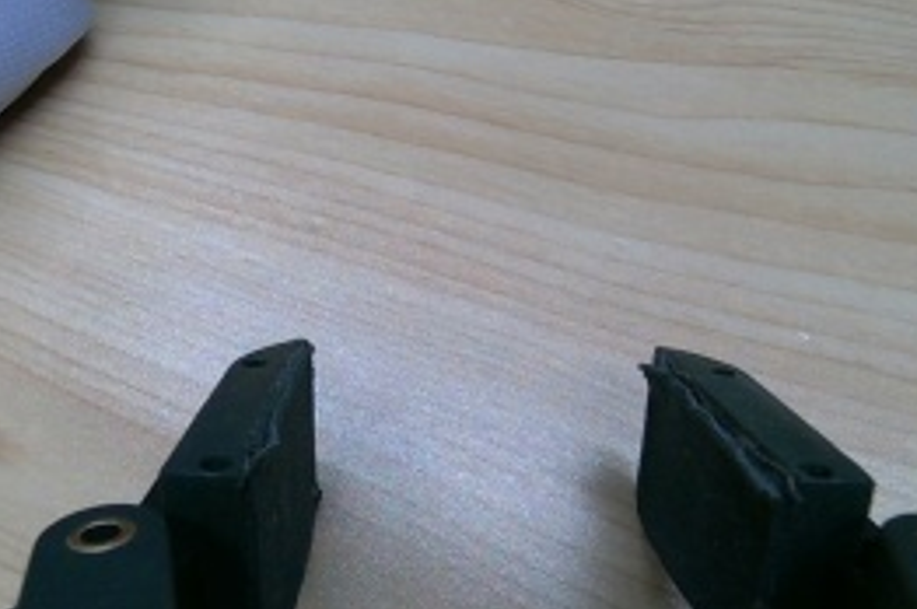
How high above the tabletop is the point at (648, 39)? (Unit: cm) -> 0.0 centimetres.
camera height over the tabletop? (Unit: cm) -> 10.4 centimetres.
